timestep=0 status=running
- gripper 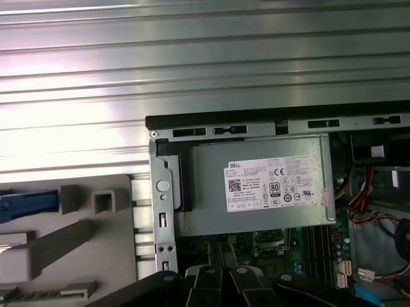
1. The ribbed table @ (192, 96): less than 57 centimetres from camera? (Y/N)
Y
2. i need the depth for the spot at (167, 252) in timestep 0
approx. 19.7 centimetres
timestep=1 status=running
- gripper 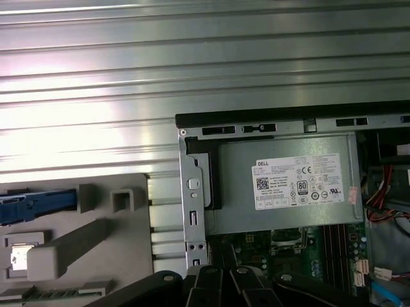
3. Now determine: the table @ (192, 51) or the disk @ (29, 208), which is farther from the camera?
the table
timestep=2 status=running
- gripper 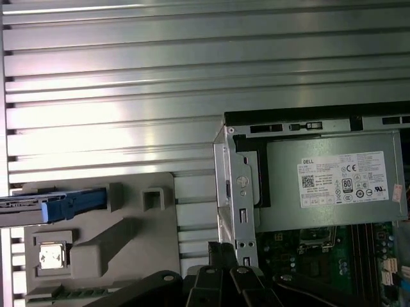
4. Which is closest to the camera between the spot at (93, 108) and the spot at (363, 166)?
the spot at (363, 166)
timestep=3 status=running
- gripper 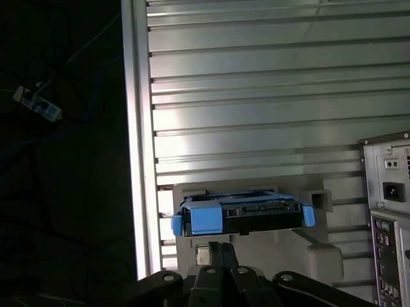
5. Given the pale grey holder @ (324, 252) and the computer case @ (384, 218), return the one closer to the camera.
the pale grey holder
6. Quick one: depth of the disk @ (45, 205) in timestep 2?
approx. 20.4 centimetres
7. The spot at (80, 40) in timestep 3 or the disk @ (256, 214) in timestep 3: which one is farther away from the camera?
the spot at (80, 40) in timestep 3
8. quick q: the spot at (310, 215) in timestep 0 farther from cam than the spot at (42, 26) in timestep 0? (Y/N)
N
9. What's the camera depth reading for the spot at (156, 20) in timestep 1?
approx. 38.2 centimetres
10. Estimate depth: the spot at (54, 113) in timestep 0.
approx. 37.3 centimetres
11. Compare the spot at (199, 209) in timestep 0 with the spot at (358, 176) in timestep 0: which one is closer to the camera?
the spot at (199, 209) in timestep 0
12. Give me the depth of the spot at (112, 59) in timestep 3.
approx. 120.1 centimetres
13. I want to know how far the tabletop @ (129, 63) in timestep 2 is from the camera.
approx. 37.8 centimetres
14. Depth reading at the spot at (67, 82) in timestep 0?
approx. 37.5 centimetres
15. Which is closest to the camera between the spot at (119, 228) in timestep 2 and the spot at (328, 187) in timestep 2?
the spot at (328, 187) in timestep 2
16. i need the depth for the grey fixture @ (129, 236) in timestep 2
approx. 34.4 centimetres
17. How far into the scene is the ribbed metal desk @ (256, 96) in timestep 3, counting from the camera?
approx. 37.5 centimetres
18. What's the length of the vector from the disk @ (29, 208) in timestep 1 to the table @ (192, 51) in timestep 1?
approx. 29.4 centimetres
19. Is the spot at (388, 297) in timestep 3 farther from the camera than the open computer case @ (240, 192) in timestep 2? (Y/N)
Y
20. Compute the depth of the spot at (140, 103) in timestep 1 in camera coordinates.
approx. 37.6 centimetres
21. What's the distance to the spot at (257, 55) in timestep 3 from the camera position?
approx. 37.7 centimetres
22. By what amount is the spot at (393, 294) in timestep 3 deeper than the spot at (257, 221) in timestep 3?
approx. 10.9 centimetres
